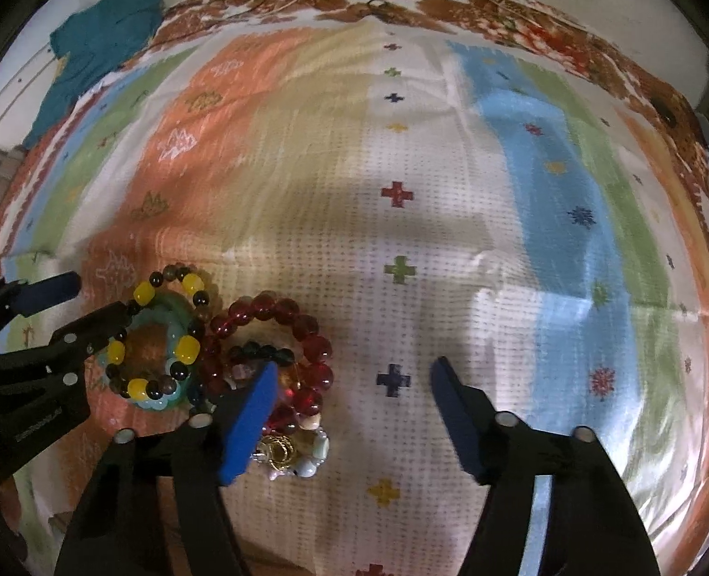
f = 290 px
Input: From the camera, how far is the point at (504,285)?
Output: Roughly 13.7 centimetres from the viewpoint.
Input: At what distance from the camera does the point at (398,361) appear?
Output: I'd say 13.4 centimetres.
Input: How far is the point at (442,252) from me, looking through this camera?
Output: Close to 14.4 centimetres.
Input: nearer the camera? the point at (205,164) or the point at (474,495)
Output: Looks like the point at (474,495).
Input: Can you tell how far the point at (474,155) is from the camera?
Output: 18.0 centimetres.
Input: What's the straight distance from the point at (504,285) over to the point at (409,538)?
Output: About 14.2 centimetres.
Input: How far from the camera would you say the point at (409,538) is?
Output: It's 10.0 centimetres away.
Input: Find the real distance, not the image one, between the point at (474,155) and the point at (398,361).
Output: Roughly 15.5 centimetres.
